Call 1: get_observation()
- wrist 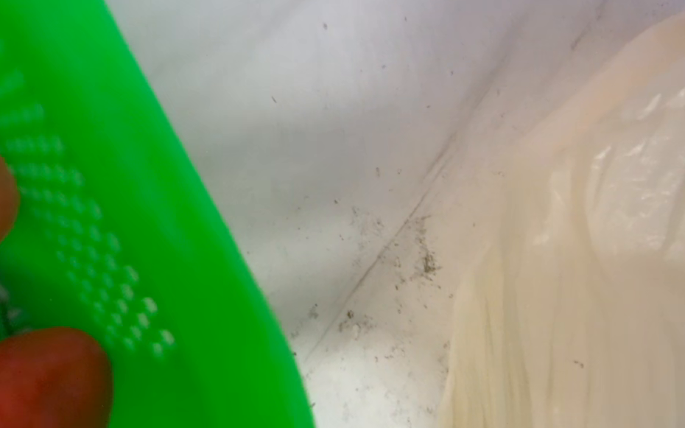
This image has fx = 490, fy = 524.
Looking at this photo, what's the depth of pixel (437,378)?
approximately 9.1 inches

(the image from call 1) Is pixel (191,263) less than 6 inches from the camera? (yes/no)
yes

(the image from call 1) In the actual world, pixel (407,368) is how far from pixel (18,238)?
approximately 6.3 inches

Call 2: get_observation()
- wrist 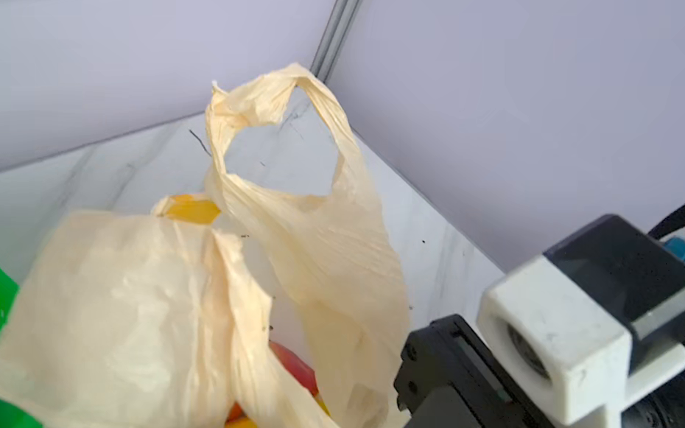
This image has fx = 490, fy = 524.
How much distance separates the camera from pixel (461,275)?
approximately 29.7 inches

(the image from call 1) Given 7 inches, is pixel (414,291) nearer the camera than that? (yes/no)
no

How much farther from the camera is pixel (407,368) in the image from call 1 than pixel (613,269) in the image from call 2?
2.9 inches

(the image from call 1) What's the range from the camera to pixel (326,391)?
approximately 8.1 inches

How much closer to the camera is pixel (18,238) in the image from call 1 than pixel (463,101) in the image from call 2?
26.5 inches

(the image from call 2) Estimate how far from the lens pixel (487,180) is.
approximately 32.8 inches

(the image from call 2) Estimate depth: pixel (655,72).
approximately 26.2 inches

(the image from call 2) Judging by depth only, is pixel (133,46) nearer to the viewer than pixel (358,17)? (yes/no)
yes

